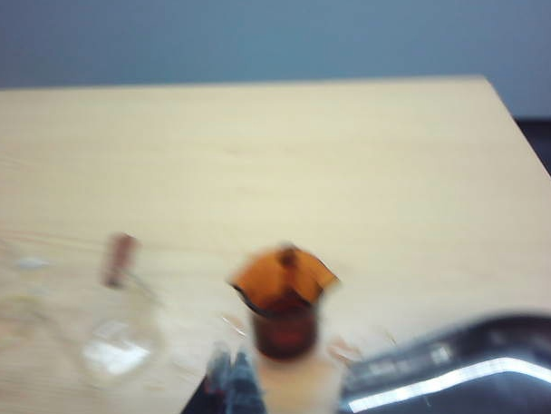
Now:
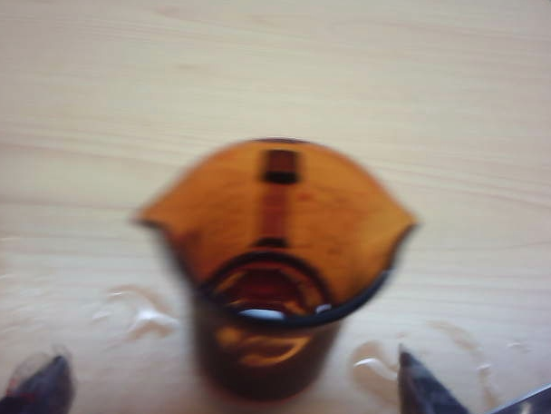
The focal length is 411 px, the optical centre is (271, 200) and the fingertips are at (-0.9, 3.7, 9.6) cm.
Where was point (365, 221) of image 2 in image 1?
[317, 277]
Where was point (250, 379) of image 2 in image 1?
[279, 350]
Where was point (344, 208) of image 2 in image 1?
[310, 273]
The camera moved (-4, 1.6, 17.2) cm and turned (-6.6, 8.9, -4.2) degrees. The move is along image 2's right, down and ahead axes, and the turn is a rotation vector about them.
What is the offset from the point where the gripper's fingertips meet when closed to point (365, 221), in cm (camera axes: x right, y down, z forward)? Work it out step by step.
In image 1: (317, 277)
Lens distortion: small
Corrected for the turn = (317, 277) rotated by (6.6, -8.9, 4.2) degrees = (249, 229)
Disparity in x = 249 - 365 = -116 px
Pixels from centre = 249 - 271 = -22 px
Depth = (focal length × move right - pixels from centre × move ahead) / disparity = (411 × (-4) - (-22) × 17.2) / (-116) = (-1644 - (-378.4)) / (-116) = -1265.6 / (-116) = 10.9 cm
Right of the camera = (x - centre x) × depth / focal length = (365 - 271) × 10.9 / 411 = 2.5 cm
Down from the camera = (y - centre y) × depth / focal length = (221 - 200) × 10.9 / 411 = 0.6 cm
Offset = (right, down, depth) - fingertips = (2.5, 0.6, 10.9) - (-0.9, 3.7, 9.6) = (3.4, -3.1, 1.3) cm
Is that point where the fingertips would close? no
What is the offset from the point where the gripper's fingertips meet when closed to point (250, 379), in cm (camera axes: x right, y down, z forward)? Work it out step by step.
In image 1: (279, 350)
Lens distortion: small
Corrected for the turn = (279, 350) rotated by (6.6, -8.9, 4.2) degrees = (207, 297)
Disparity in y = 297 - 379 = -82 px
Pixels from centre = 297 - 200 = 97 px
Depth = (focal length × move down - pixels from centre × move ahead) / disparity = (411 × 1.6 - 97 × 17.2) / (-82) = (657.6 - 1668.4) / (-82) = -1010.8 / (-82) = 12.3 cm
Right of the camera = (x - centre x) × depth / focal length = (250 - 271) × 12.3 / 411 = -0.6 cm
Down from the camera = (y - centre y) × depth / focal length = (379 - 200) × 12.3 / 411 = 5.4 cm
Offset = (right, down, depth) - fingertips = (-0.6, 5.4, 12.3) - (-0.9, 3.7, 9.6) = (0.3, 1.7, 2.7) cm
Is that point where the fingertips would close? no
